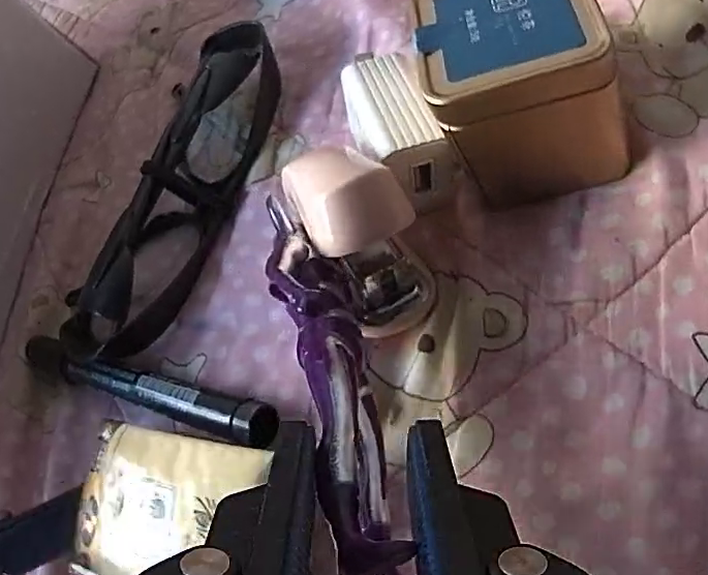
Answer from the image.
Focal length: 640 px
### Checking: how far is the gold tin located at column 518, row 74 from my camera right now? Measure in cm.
13.6 cm.

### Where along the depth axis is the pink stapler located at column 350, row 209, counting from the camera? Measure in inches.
5.8 in.

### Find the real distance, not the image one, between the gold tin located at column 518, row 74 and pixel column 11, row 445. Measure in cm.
24.2 cm.

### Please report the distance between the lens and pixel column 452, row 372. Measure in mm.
167 mm.

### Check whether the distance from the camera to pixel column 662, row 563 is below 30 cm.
Yes.

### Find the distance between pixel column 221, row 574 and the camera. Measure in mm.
76 mm.

